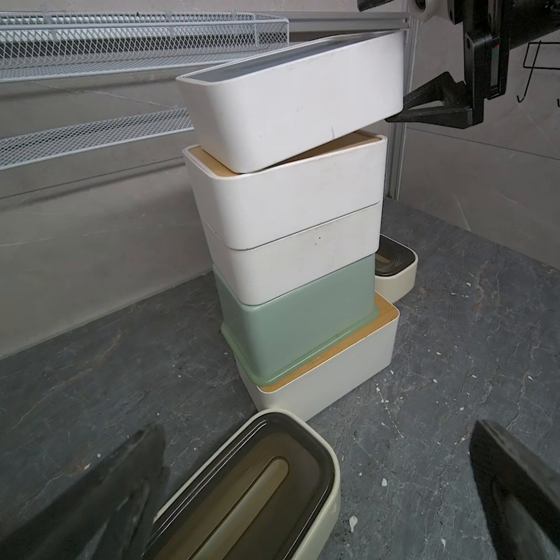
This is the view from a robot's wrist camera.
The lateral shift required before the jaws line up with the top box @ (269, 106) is 3.5 cm to the left.
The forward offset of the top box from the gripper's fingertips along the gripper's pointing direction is 18.4 cm.
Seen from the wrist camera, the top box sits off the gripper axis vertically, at 8.4 cm up.
